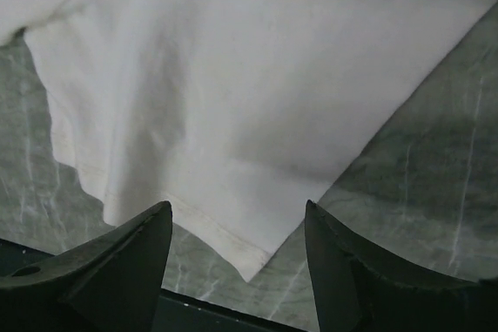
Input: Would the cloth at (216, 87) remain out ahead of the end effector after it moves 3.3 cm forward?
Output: yes
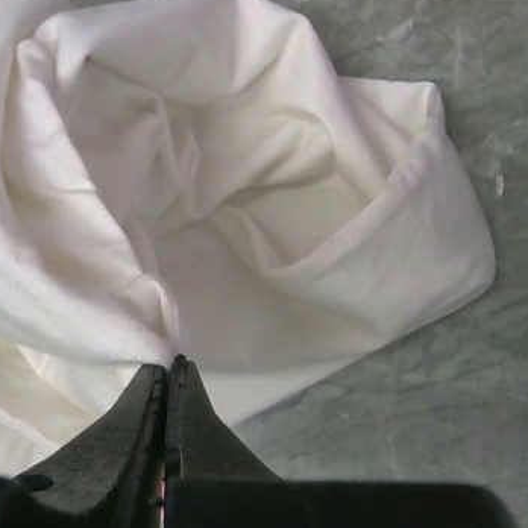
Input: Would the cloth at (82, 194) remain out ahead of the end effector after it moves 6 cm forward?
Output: no
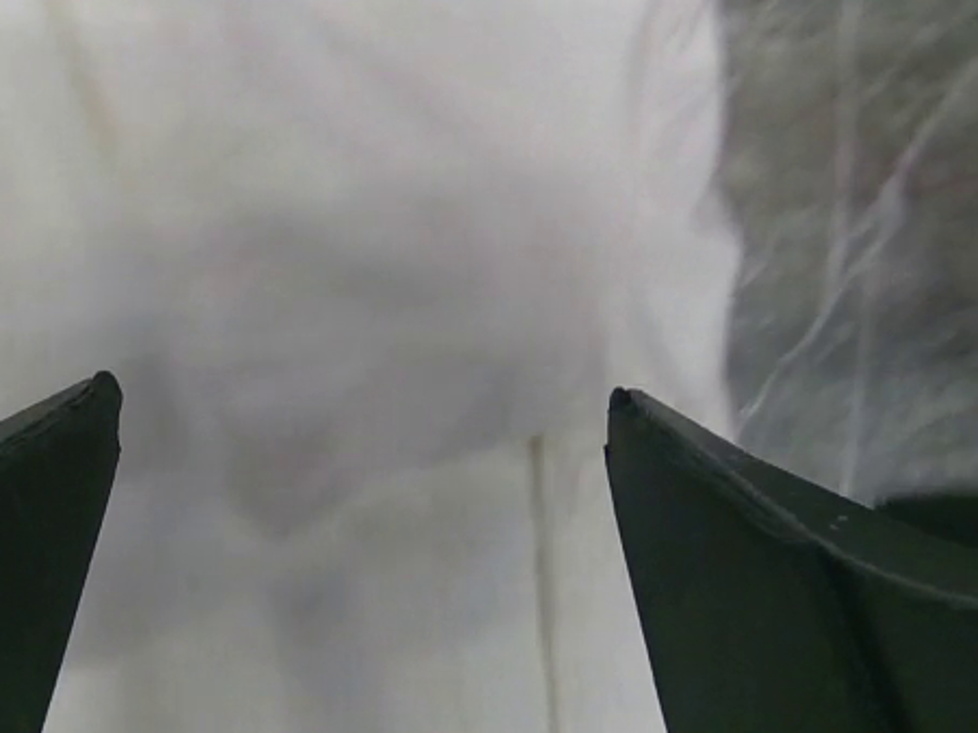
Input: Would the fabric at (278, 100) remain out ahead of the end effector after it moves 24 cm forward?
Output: no
